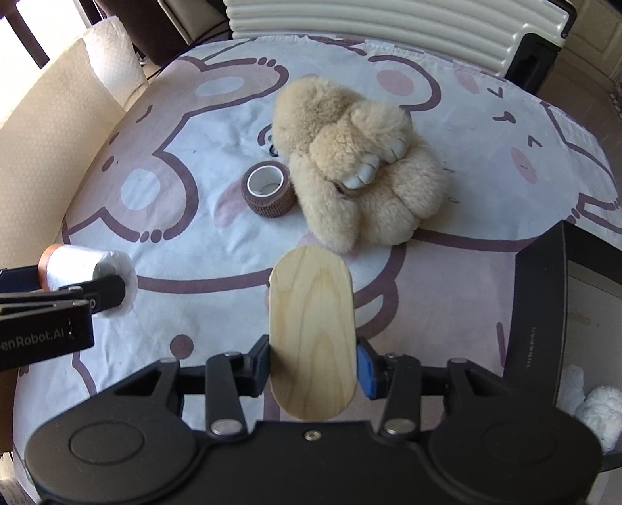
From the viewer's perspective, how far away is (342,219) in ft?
0.619

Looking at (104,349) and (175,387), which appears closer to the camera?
(175,387)

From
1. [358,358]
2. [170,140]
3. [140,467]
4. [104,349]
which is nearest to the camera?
[140,467]

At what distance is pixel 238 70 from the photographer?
328 millimetres

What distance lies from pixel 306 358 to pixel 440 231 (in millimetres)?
163

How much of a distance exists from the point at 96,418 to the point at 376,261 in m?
0.201

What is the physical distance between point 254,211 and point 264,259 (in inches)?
1.60

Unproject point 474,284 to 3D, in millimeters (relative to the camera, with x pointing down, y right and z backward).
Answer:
(24, 128, -206)

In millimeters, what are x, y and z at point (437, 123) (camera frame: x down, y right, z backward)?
(-138, 132, -271)

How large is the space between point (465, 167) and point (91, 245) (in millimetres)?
392

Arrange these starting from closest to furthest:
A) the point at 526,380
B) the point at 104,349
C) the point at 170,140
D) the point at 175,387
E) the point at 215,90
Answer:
the point at 175,387 < the point at 526,380 < the point at 104,349 < the point at 170,140 < the point at 215,90

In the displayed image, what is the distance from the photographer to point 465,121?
0.272 metres

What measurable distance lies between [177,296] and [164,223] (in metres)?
0.073

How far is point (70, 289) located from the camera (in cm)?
10.4

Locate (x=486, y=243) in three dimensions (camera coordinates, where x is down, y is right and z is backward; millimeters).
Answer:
(-10, 148, -219)

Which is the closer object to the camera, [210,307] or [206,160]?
[210,307]

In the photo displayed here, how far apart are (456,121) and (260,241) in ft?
0.797

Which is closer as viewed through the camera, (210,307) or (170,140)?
(210,307)

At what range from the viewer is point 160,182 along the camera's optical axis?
26.7cm

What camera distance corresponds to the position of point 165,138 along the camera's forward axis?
29.5cm

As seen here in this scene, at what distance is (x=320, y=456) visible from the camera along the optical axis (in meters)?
0.047

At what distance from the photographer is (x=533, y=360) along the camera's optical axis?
145mm

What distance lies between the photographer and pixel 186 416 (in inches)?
6.93
